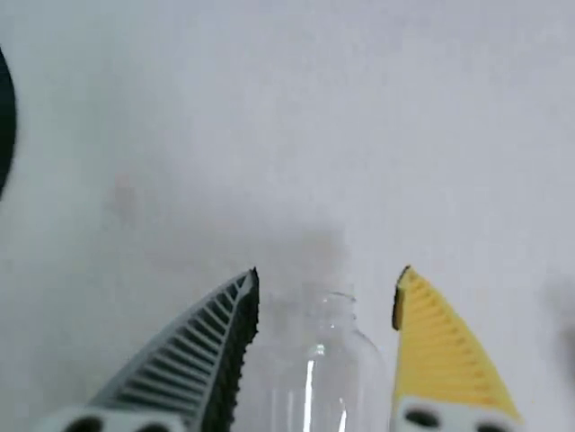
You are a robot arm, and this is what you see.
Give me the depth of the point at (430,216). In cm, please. approximately 16.6 cm
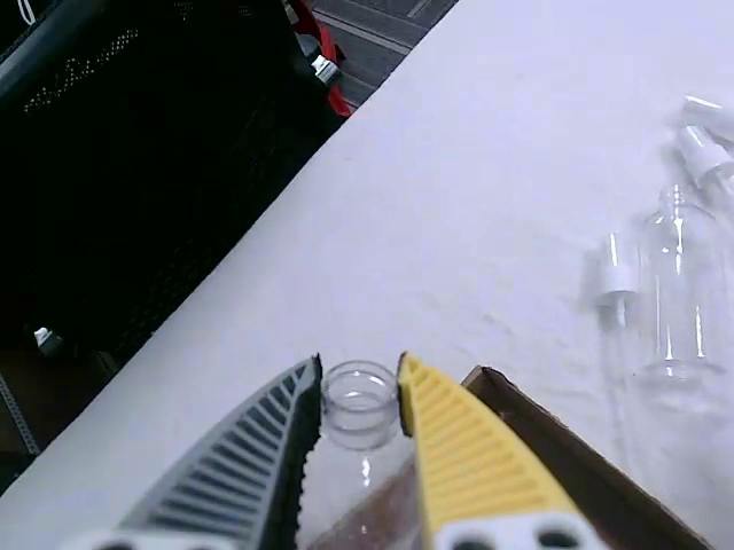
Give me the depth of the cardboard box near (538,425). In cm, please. approximately 29.0 cm
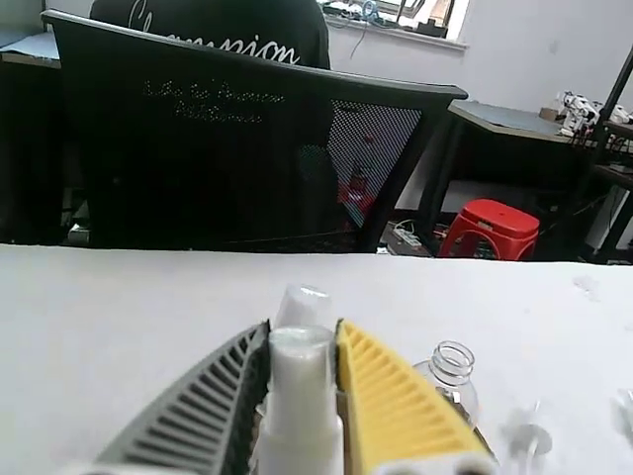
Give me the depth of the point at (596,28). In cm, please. approximately 221.3 cm
